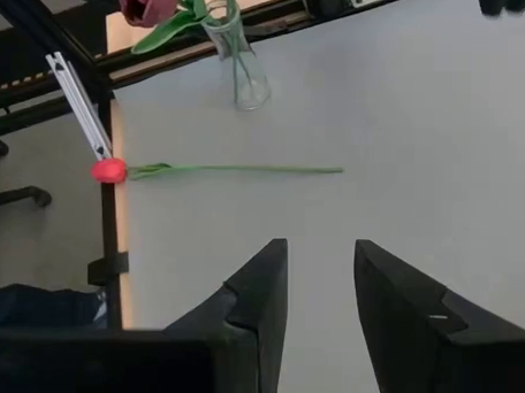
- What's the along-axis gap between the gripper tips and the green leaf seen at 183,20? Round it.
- 24 cm from the fingertips.
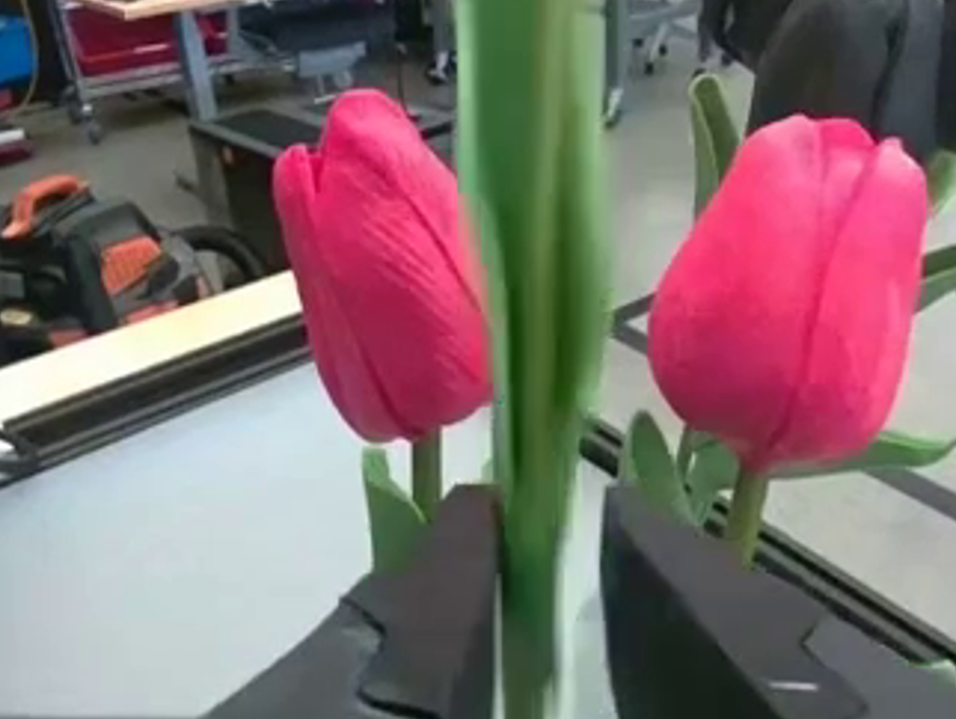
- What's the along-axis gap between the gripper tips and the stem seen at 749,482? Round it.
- 3 cm from the fingertips.
